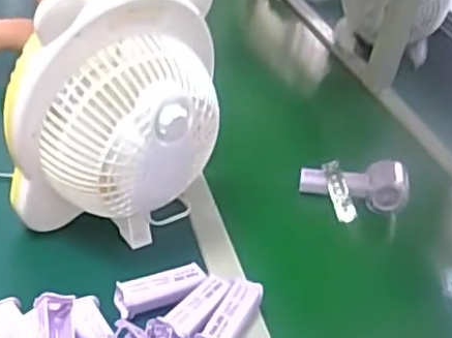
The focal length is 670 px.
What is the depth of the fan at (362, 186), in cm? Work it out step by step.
Edges: (298, 186), (409, 186)
Real size ≈ 15.3 cm
Size in the image = 409 − 298 = 111 px
Depth = focal length × real size ÷ size in the image = 670 × 15.3 ÷ 111 = 92.4 cm
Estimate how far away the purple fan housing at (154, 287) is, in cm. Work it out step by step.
Edges: (113, 302), (205, 277)
Real size ≈ 10.0 cm
Size in the image = √((205 − 113)² + (302 − 277)²) = 95 px
Depth = focal length × real size ÷ size in the image = 670 × 10.0 ÷ 95 = 70.5 cm
